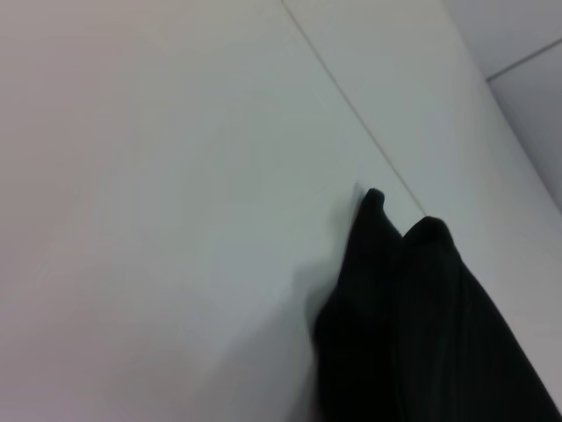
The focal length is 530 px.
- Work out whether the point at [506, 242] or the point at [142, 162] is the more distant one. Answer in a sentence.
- Of the point at [506, 242] and the point at [142, 162], the one farther from the camera is the point at [506, 242].
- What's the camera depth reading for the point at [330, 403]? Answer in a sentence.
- The range from the camera to the point at [330, 403] is 234 millimetres.
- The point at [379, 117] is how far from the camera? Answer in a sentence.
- The scene depth at the point at [379, 117] is 434 millimetres.
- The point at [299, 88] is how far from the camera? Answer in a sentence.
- The camera's distance to the point at [299, 88] comes out to 339 millimetres.
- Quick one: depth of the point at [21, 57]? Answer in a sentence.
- From where the picture was taken, the point at [21, 57] is about 178 millimetres away.
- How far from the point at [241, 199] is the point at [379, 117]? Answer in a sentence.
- The real-world distance between the point at [379, 117] and the point at [241, 199] is approximately 225 millimetres.
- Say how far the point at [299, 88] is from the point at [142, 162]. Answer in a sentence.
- A string stretched from the point at [299, 88] to the point at [142, 162] would measure 163 millimetres.
